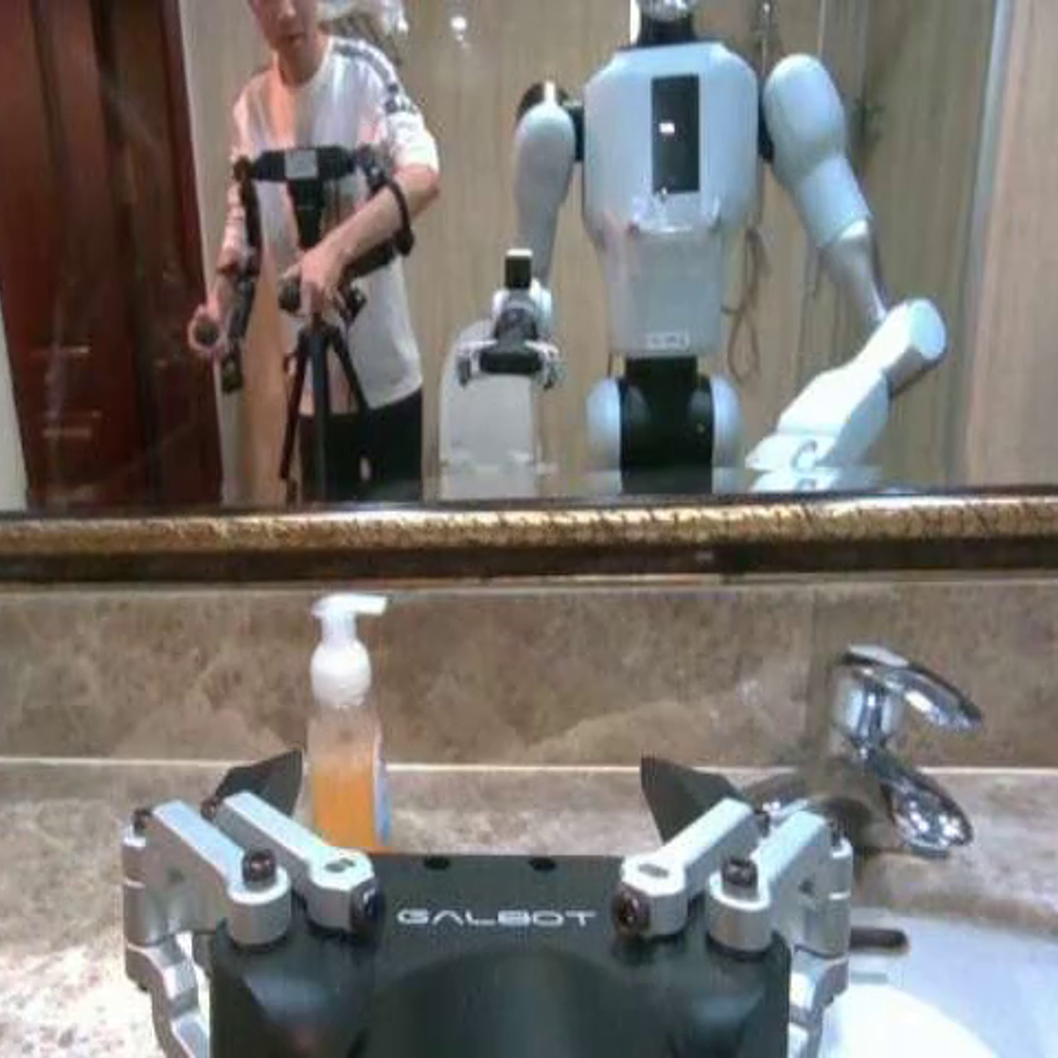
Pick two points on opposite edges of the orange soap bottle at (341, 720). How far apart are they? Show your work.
Physical size ~ 4.8 cm
Endpoints: (308, 721), (377, 720)
Size in pixels = sqrt((377 - 308)**2 + (721 - 720)**2) = 69 px
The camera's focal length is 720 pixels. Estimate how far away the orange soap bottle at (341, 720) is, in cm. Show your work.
Depth = focal length * physical size / size in pixels = 720 * 4.8 / 69 = 50.1 cm
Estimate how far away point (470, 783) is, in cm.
60.2
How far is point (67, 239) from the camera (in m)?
1.881
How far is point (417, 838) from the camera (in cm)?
55.0
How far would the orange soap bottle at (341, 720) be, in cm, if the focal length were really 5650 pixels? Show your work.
Depth = focal length * physical size / size in pixels = 5650 * 4.8 / 69 = 393.0 cm
